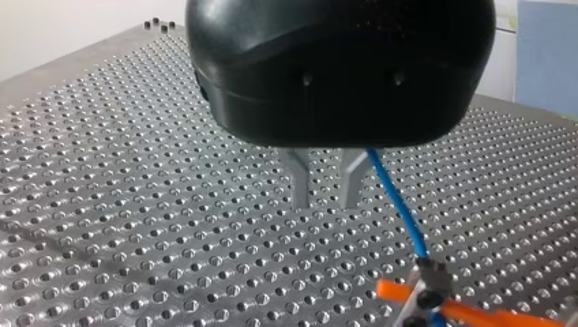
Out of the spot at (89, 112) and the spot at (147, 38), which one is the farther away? I'd go with the spot at (147, 38).
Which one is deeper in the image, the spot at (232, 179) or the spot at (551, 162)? The spot at (551, 162) is more distant.
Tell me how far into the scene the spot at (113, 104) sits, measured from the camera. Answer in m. About 0.453 m from the camera.
